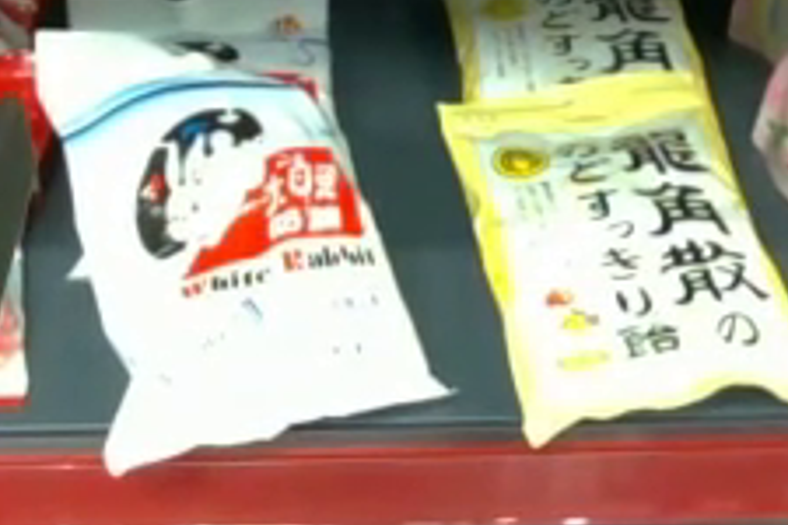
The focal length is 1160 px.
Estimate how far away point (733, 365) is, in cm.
44.7
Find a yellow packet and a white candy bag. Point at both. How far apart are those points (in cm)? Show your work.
Yellow packet: at (625, 260), depth ≈ 48.1 cm
White candy bag: at (243, 281), depth ≈ 44.5 cm
Difference in the image plane ≈ 15.5 cm
Depth difference = 48.1 − 44.5 = 3.6 cm
Straight-line distance = √(difference in the image plane² + depth difference²) = √(15.5² + 3.6²) = 15.9 cm
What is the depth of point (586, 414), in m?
0.436
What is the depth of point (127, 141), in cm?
47.0
